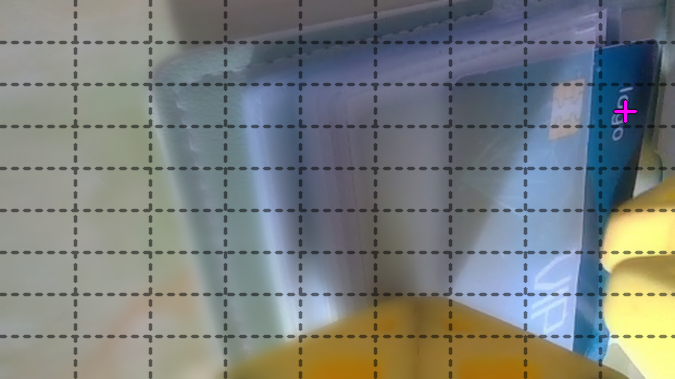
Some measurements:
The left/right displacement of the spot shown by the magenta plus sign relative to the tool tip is 43 mm right.
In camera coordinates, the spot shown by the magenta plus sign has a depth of 112 mm.
